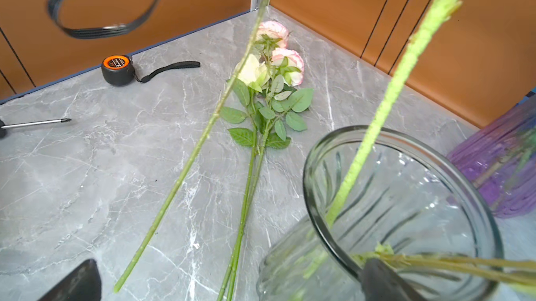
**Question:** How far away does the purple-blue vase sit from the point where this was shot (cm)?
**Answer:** 31.6

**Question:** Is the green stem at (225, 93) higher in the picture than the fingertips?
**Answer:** yes

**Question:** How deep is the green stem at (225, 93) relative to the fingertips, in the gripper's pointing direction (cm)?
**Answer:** 40.4

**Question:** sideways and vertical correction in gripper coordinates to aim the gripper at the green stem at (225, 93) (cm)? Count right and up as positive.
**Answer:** -0.4, -9.3

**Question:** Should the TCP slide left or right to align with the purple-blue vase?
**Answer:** right

